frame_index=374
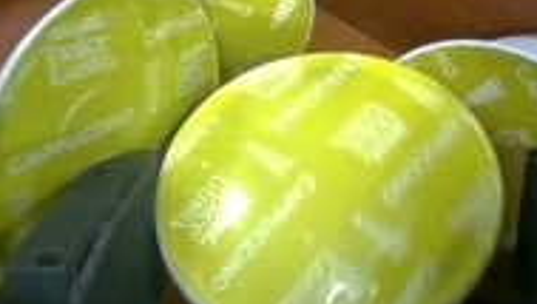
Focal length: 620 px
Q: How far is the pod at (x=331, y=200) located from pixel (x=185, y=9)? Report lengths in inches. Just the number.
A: 1.7
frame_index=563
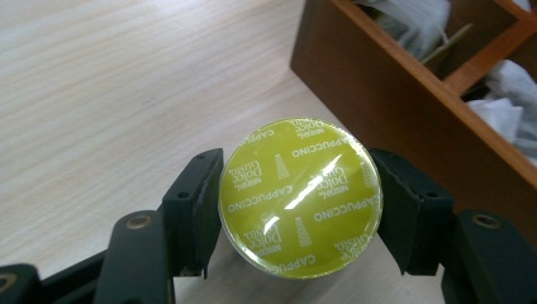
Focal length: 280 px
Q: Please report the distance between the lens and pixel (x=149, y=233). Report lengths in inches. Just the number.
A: 2.4
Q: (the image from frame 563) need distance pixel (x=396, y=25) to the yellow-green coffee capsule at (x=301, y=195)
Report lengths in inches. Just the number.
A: 3.4
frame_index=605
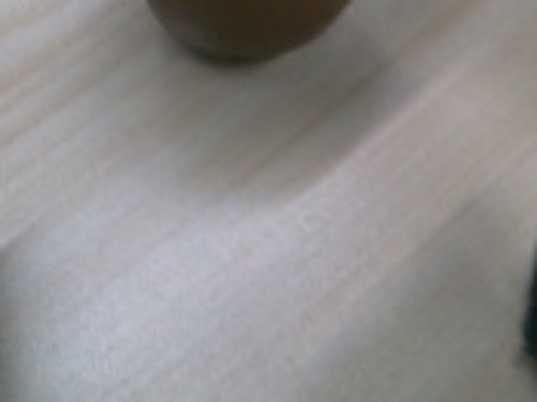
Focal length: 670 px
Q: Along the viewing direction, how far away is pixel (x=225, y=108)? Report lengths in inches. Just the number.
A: 4.8
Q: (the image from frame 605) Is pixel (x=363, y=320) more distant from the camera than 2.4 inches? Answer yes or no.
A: yes
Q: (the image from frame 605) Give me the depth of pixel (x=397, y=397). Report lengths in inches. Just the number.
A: 4.1
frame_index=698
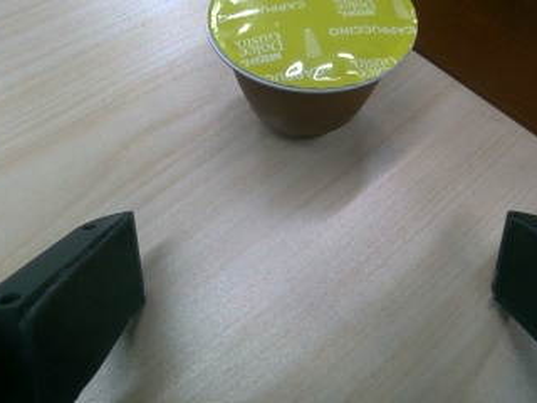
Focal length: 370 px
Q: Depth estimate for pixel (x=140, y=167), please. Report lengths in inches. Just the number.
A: 4.7
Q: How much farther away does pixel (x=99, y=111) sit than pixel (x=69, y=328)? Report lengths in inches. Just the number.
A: 2.7
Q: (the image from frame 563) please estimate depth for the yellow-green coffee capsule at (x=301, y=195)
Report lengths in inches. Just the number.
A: 3.0
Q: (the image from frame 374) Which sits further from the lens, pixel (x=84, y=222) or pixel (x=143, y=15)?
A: pixel (x=143, y=15)
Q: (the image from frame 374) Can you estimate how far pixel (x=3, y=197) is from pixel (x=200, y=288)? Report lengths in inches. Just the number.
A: 1.1
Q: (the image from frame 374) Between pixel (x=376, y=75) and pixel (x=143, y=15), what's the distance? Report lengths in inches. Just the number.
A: 1.4
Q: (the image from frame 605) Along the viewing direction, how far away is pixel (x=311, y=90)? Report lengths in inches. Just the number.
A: 4.9
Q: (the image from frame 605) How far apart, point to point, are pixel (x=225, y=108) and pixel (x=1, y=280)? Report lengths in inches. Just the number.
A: 2.0
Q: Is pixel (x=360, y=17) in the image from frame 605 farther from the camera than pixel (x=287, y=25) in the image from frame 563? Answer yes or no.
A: no
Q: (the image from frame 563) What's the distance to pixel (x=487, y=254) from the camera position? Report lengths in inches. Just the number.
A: 2.0
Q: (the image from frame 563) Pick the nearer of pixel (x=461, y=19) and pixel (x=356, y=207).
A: pixel (x=356, y=207)
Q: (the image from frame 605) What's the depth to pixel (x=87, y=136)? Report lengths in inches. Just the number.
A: 4.6
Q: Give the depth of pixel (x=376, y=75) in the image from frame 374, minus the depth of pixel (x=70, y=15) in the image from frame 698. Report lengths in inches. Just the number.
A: -2.6
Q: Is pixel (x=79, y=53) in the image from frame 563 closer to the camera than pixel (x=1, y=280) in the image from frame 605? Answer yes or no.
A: no
